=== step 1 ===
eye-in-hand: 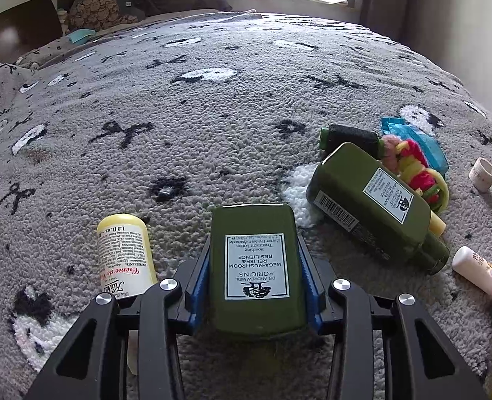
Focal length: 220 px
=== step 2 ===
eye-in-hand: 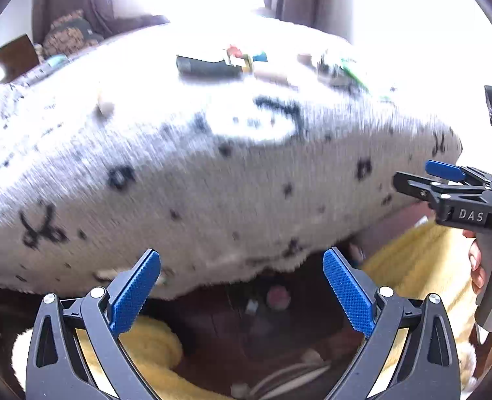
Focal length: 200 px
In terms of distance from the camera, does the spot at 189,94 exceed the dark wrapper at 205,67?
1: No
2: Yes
1
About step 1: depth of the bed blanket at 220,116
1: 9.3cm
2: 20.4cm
2
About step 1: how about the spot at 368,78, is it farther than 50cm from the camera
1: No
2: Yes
1
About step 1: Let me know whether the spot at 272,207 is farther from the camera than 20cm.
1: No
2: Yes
1
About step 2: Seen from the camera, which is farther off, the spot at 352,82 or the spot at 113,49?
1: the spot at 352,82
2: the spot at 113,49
2
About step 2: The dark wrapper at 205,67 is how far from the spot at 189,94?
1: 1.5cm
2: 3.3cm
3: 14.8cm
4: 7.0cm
4
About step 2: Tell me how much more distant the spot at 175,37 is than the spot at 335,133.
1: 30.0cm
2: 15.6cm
1
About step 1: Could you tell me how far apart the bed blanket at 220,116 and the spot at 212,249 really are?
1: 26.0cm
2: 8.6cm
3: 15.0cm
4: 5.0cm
3
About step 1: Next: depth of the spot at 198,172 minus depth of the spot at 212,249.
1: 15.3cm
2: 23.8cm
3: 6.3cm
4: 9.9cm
3
